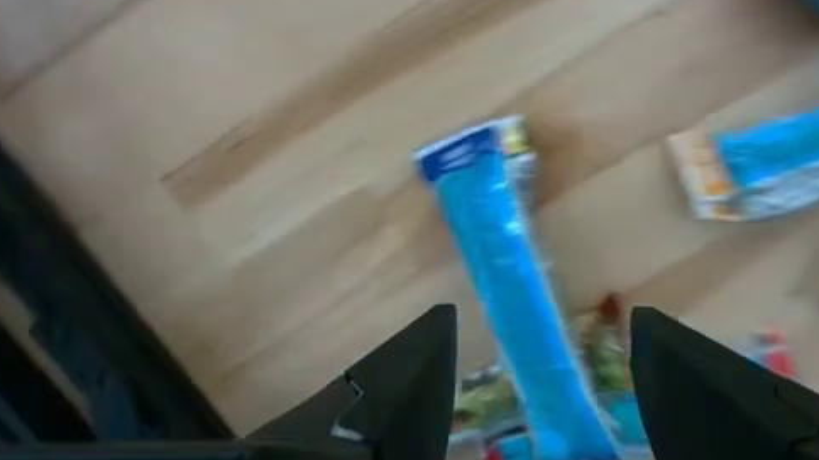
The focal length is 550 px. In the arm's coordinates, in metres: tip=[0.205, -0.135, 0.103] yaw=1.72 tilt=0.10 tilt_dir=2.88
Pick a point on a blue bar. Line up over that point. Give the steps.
Blue bar: pixel (515, 313)
Spot straight below the gripper: (514, 226)
Gap right in the image: about 0.001 m
Gap up in the image: about -0.029 m
Image right, in the arm's axes = (cos(yaw), sin(yaw)) = (cos(1.72), sin(1.72)) = (-0.149, 0.989)
Image up, in the arm's axes = (-sin(yaw), cos(yaw)) = (-0.989, -0.149)
Move = gap right * image right + gap up * image up = 0.001 * (-0.149, 0.989) + (-0.029) * (-0.989, -0.149) = (0.029, 0.005) m
Goal = tip + move = (0.205, -0.135) + (0.029, 0.005) = (0.234, -0.130) m
Length of the move = sqrt(0.029^2 + 0.005^2) = 0.029 m
Lined up already (within 0.02 m)? 0.029 >= 0.02, so no
